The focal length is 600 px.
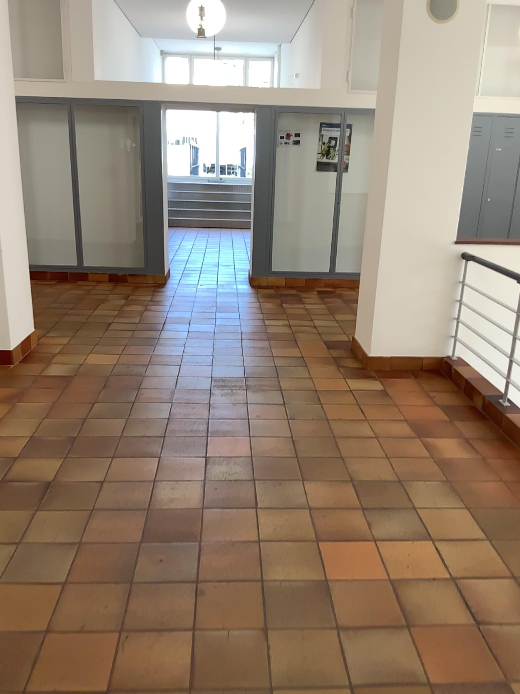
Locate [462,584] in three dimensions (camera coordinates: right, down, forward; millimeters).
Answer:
(800, 934, 2370)

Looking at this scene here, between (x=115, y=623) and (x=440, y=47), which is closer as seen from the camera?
(x=115, y=623)

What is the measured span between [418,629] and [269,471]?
47.7 inches

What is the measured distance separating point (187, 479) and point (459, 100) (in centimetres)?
318

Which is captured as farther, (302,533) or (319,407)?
(319,407)

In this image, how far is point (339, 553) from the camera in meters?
2.53

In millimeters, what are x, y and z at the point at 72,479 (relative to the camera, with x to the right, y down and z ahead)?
(-942, 669, 3007)

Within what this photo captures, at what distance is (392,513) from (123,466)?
140 centimetres

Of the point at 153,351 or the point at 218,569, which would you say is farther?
the point at 153,351

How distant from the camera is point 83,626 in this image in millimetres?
2092

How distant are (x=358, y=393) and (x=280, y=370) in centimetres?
69

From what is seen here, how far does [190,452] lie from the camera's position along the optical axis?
335 cm

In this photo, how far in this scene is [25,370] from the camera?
440 cm

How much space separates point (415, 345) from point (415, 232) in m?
0.89

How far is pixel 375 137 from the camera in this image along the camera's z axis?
169 inches

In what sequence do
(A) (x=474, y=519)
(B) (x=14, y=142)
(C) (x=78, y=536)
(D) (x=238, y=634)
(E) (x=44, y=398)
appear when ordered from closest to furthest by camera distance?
(D) (x=238, y=634) → (C) (x=78, y=536) → (A) (x=474, y=519) → (E) (x=44, y=398) → (B) (x=14, y=142)

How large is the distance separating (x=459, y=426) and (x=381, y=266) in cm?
137

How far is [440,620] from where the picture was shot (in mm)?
2181

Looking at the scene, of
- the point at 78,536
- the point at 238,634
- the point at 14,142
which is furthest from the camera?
the point at 14,142

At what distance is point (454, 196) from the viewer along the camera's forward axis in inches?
172

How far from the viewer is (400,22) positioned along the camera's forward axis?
13.1 ft

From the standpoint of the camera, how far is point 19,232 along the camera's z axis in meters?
4.46

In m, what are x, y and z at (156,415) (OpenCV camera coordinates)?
(-0.65, 0.43, 3.79)
